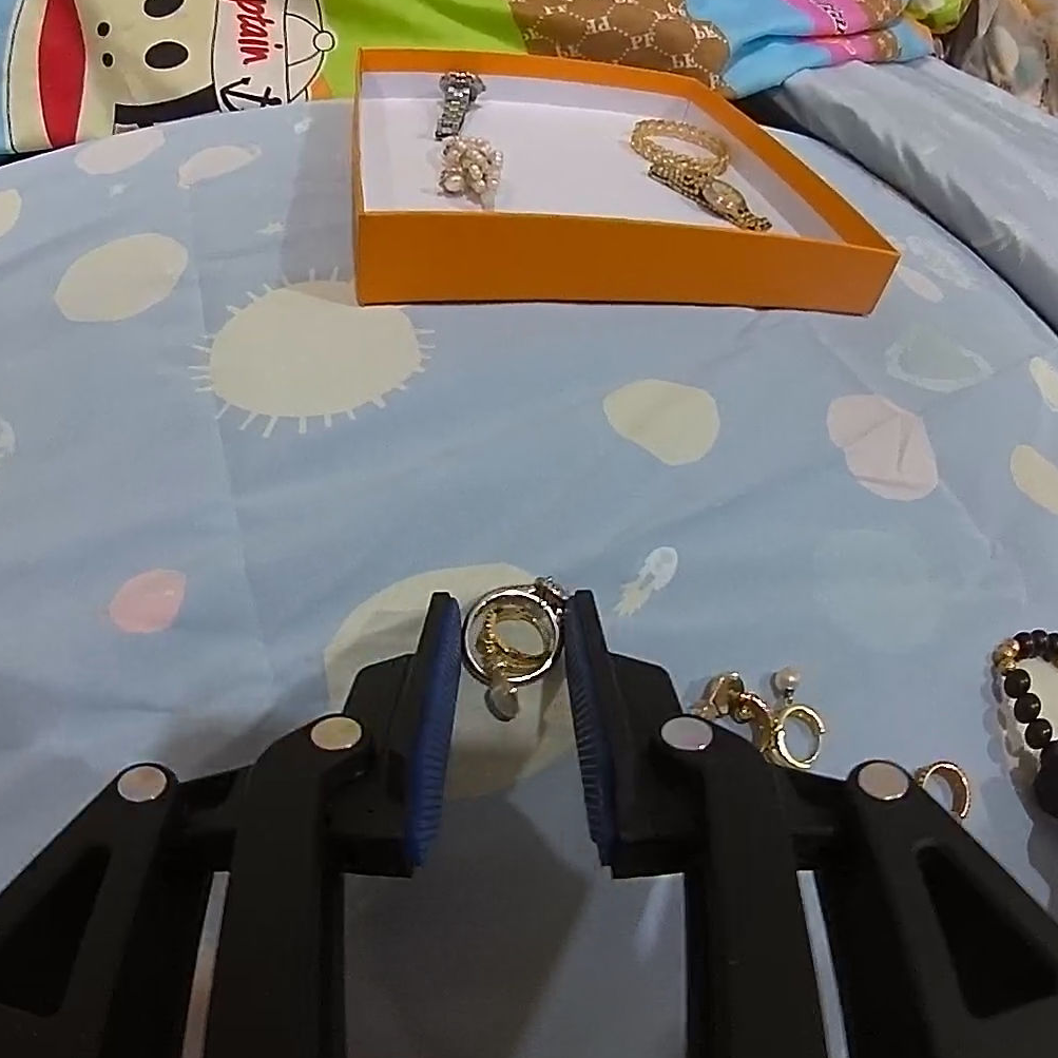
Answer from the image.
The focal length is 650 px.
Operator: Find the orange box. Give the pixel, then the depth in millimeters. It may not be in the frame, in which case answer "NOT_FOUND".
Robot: column 616, row 274, 203 millimetres
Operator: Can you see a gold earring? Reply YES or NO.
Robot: YES.
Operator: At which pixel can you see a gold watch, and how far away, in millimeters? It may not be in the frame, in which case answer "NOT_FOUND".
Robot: column 720, row 199, 273 millimetres
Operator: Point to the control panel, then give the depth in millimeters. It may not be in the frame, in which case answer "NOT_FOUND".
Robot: NOT_FOUND
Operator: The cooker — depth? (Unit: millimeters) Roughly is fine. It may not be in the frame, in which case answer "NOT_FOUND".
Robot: NOT_FOUND
